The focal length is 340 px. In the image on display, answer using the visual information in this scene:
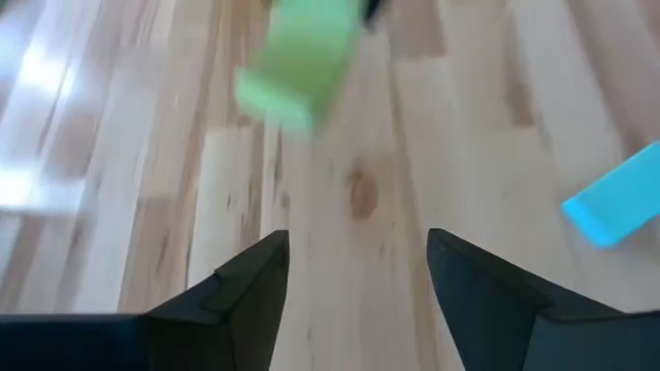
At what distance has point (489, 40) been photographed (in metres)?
0.24

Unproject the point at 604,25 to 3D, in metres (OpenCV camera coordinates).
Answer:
(0.190, -0.114, 0.230)

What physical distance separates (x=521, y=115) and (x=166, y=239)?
24.3cm

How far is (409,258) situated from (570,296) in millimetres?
130

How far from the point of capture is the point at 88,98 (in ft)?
0.88

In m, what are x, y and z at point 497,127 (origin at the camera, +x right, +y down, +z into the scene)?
(0.106, -0.040, 0.213)

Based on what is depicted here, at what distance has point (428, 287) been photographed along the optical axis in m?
0.18

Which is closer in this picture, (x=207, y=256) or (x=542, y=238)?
(x=542, y=238)

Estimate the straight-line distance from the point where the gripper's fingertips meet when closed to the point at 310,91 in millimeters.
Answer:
54

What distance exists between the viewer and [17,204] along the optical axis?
24.0cm

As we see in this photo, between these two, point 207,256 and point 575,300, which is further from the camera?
point 207,256

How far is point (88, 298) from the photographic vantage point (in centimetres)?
20.7

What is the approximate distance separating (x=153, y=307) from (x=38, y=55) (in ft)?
0.86

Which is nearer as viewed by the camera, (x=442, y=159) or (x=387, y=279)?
(x=387, y=279)

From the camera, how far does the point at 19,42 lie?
30.4 centimetres

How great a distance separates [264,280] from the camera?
77mm

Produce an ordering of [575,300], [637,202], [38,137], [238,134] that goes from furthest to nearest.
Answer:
[38,137], [238,134], [637,202], [575,300]

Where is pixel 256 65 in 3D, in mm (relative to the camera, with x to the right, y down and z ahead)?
(-26, -42, 113)

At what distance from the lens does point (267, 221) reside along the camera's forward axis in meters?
0.21

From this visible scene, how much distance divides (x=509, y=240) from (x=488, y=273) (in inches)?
5.23

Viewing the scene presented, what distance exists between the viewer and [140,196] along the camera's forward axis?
9.02 inches

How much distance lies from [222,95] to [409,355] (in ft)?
0.71

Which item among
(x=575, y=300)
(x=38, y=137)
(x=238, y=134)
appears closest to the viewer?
(x=575, y=300)

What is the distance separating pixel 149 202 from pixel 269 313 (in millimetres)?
183

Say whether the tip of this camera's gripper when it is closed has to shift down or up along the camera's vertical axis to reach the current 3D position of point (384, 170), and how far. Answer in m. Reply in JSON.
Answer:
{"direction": "up", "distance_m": 0.031}

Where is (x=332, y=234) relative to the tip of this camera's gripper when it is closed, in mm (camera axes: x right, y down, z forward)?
(-10, 9, 93)

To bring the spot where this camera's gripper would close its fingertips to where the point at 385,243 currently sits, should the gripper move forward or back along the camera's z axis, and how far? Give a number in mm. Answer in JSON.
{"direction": "forward", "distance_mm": 87}
